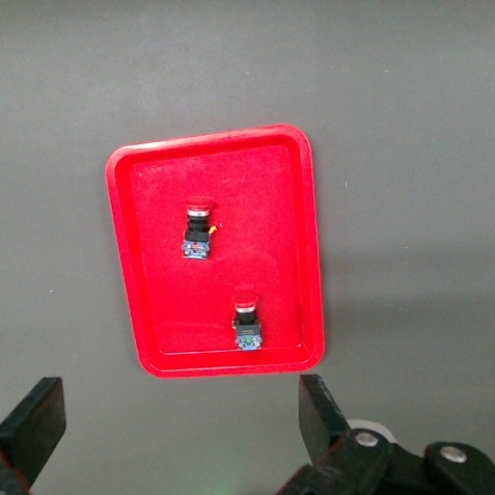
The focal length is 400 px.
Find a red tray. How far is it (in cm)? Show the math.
Pixel: (254, 173)
Edges: (204, 135), (238, 373)
Apparent span = sqrt((238 - 204)^2 + (373 - 135)^2) = 240 px
Actual span: about 33.3 cm
Depth = focal length * actual span / apparent span = 400 * 33.3 / 240 = 55.5 cm
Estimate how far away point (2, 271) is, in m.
0.609
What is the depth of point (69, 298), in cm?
60.6
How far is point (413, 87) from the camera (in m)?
0.484
